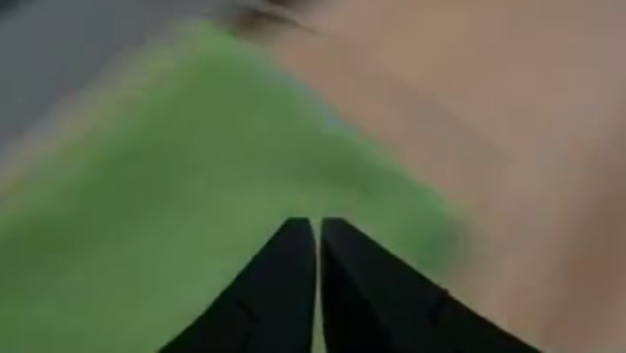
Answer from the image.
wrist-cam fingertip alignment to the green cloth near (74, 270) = left: 83 millimeters, down: 63 millimeters
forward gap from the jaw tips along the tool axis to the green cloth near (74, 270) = 98 millimeters
